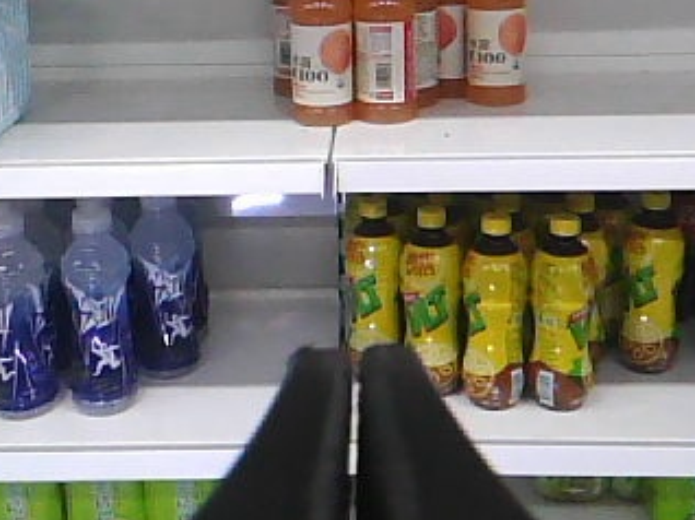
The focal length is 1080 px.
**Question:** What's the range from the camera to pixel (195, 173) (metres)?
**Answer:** Pixel (195, 173) sits about 0.988 metres away.

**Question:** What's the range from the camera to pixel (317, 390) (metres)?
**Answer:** Pixel (317, 390) sits about 0.106 metres away.

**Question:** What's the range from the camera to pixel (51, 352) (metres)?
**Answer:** Pixel (51, 352) sits about 1.160 metres away.

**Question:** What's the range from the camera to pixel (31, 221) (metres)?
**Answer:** Pixel (31, 221) sits about 1.125 metres away.

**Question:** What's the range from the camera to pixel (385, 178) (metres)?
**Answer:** Pixel (385, 178) sits about 0.984 metres away.

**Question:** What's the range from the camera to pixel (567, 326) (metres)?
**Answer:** Pixel (567, 326) sits about 1.098 metres away.

